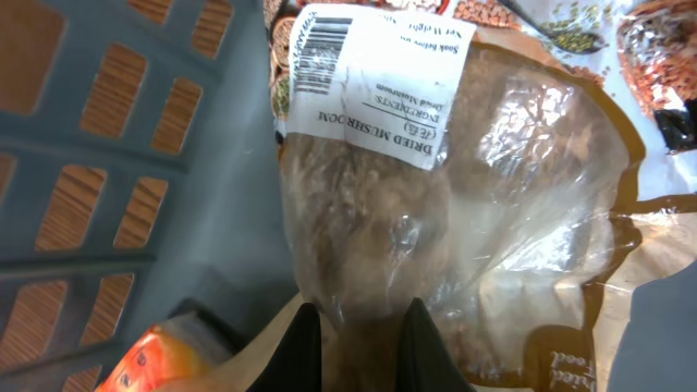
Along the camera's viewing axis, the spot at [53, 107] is 9.0 cm out.
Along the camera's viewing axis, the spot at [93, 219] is 11.0 cm out.
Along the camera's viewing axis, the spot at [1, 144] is 8.4 cm out.
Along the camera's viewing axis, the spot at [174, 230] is 13.7 cm out.
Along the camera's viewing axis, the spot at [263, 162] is 13.8 cm out.
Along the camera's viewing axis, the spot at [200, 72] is 12.5 cm out.
